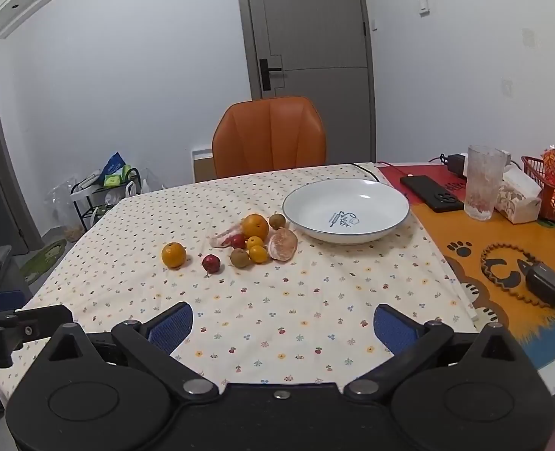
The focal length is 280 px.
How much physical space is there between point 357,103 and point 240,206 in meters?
1.75

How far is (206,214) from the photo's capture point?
0.54 metres

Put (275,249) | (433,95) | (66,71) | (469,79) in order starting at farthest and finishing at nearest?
(66,71)
(433,95)
(469,79)
(275,249)

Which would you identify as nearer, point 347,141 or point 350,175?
point 350,175

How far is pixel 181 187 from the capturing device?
26.70 inches

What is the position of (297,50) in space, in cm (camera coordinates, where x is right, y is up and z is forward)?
(13.3, 123.8, 172.1)

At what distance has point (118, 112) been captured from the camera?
1.87m

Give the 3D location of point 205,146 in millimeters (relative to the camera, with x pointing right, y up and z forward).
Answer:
(-548, 601, 2053)

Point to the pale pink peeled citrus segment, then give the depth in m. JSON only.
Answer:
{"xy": [223, 238], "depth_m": 0.452}

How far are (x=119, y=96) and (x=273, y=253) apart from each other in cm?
216.3

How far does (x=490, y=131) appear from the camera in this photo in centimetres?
72.6

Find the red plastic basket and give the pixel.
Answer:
(554, 192)

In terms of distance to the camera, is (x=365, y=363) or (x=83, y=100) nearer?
(x=365, y=363)

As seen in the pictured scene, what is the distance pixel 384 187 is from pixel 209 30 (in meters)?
1.88

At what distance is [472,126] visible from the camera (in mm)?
824

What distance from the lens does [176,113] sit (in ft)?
6.32

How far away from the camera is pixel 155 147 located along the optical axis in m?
2.04

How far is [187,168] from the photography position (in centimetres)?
213.5

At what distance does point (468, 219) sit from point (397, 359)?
20.18 inches
